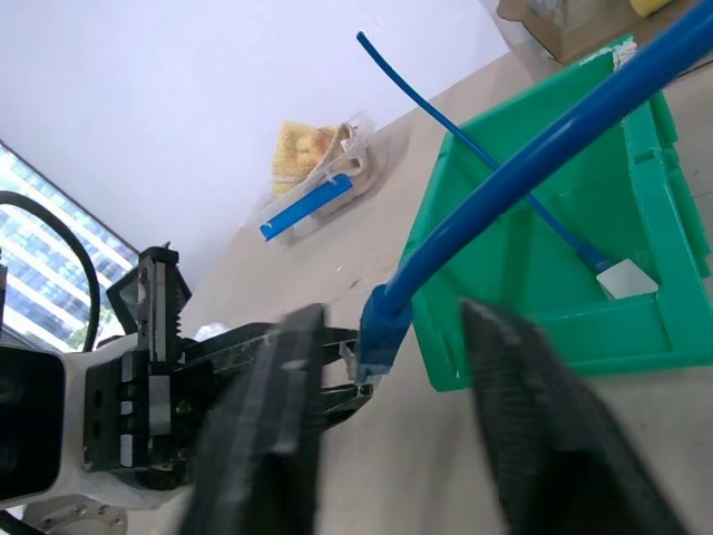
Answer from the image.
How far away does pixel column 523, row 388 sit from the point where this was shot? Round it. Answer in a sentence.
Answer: It's 0.07 m away.
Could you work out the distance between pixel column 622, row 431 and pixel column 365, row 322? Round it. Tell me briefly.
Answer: Just about 0.05 m.
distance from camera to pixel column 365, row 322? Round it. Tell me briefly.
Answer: Looks like 0.10 m.
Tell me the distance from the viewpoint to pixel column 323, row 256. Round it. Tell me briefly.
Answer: Close to 0.49 m.
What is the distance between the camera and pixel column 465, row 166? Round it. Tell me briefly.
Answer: Looks like 0.26 m.
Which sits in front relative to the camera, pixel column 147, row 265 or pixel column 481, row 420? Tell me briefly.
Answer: Pixel column 481, row 420, it seems.
